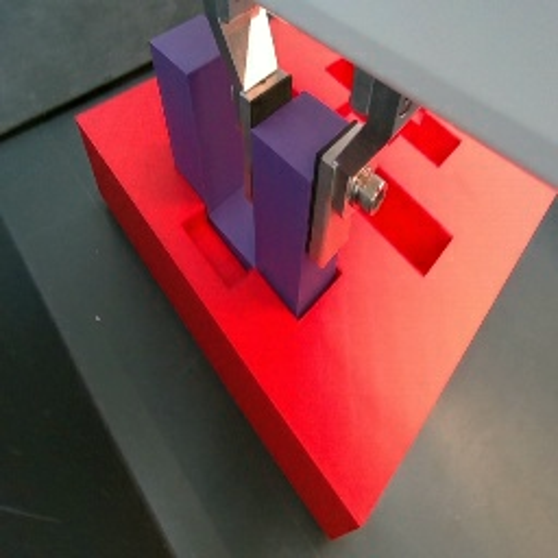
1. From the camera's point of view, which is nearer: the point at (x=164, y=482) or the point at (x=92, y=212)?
point at (x=164, y=482)
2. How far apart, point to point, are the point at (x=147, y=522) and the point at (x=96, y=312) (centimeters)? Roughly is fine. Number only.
10
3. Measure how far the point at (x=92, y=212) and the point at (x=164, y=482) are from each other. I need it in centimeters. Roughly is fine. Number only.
16
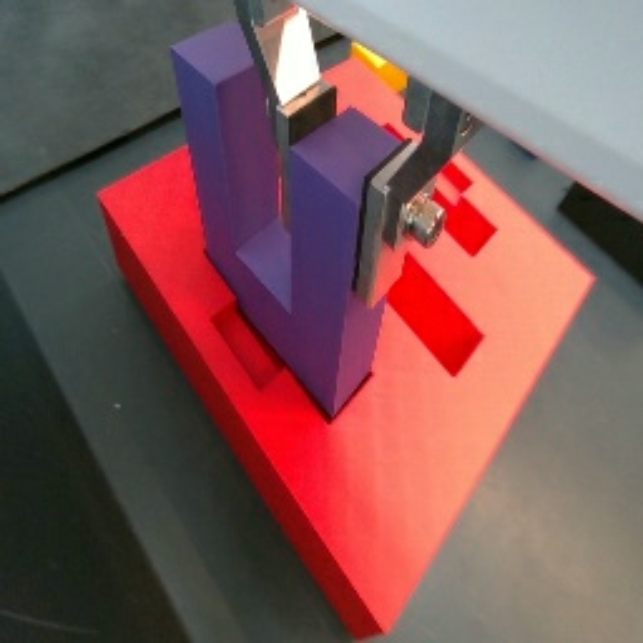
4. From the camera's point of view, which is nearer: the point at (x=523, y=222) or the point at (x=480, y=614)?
point at (x=480, y=614)
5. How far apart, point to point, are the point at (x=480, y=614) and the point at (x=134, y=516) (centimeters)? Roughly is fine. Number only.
19
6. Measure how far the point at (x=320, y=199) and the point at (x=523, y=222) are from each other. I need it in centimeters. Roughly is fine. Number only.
21
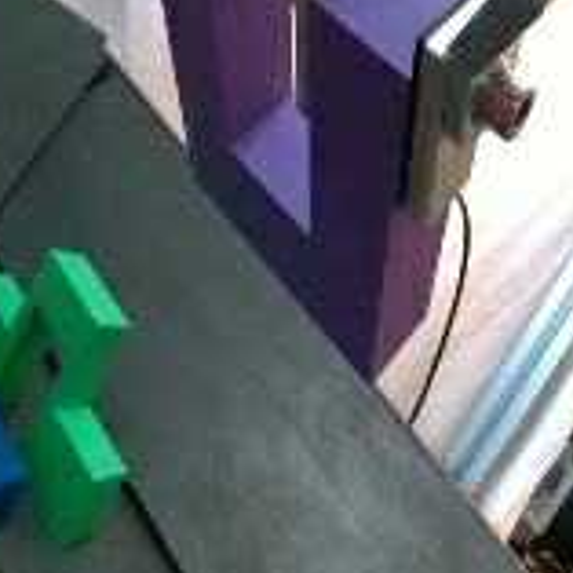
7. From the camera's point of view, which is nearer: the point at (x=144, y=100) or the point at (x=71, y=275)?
point at (x=71, y=275)
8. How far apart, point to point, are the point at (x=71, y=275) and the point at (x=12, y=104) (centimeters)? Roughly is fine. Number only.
24
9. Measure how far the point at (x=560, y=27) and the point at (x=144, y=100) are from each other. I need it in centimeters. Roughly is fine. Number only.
44
